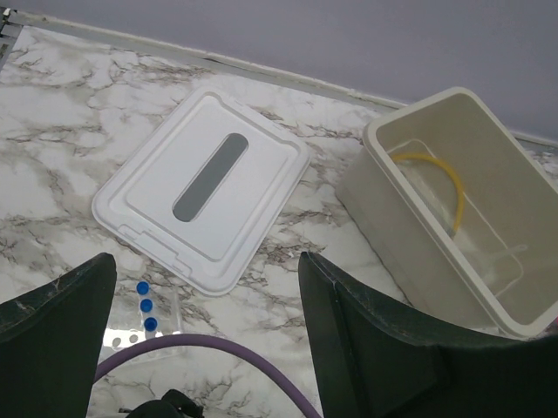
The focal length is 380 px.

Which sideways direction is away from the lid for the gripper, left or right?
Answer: right
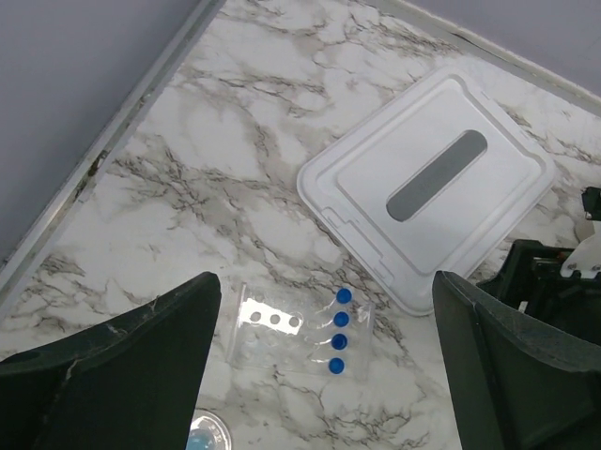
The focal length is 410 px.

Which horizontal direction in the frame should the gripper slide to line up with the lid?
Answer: right
